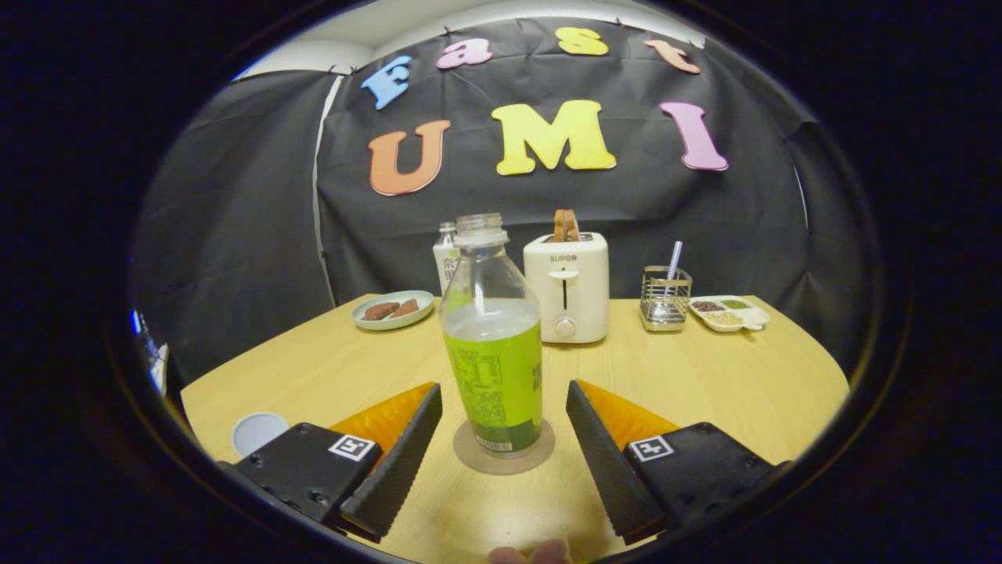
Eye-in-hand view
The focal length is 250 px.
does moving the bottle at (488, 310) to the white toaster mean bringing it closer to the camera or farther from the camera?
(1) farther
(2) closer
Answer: 1
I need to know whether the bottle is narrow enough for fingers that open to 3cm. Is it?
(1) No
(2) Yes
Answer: 1
